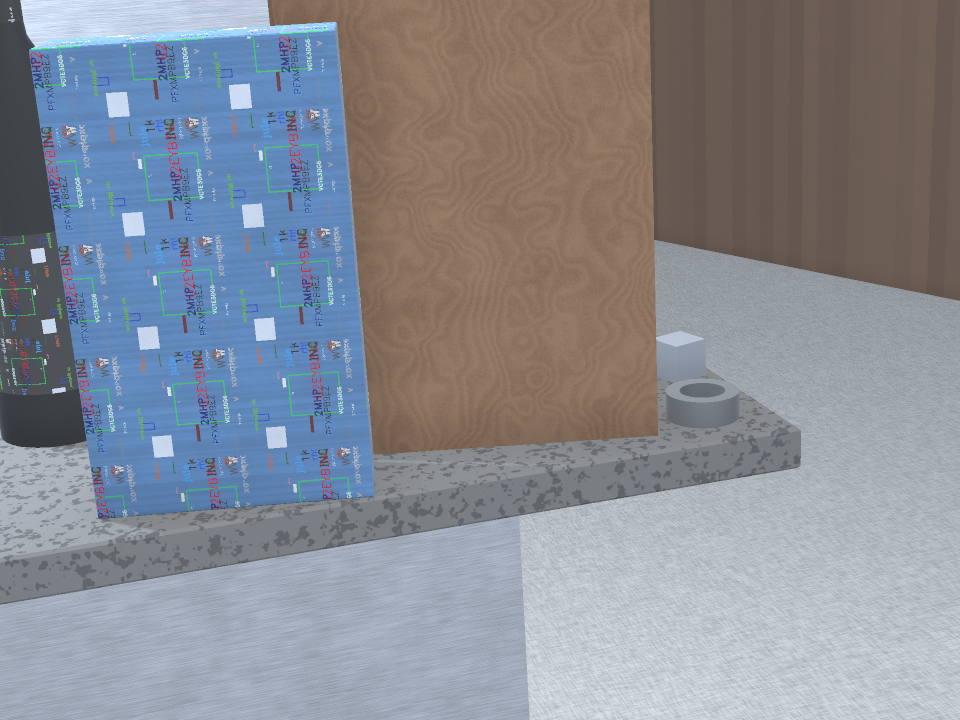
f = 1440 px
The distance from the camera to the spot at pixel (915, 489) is 320.3cm.
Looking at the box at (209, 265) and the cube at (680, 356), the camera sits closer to the box.
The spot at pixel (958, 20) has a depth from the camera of 437.8cm.
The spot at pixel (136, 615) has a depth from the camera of 165.7cm.
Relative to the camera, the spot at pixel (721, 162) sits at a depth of 528.2cm.
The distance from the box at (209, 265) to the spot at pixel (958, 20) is 399.4cm.
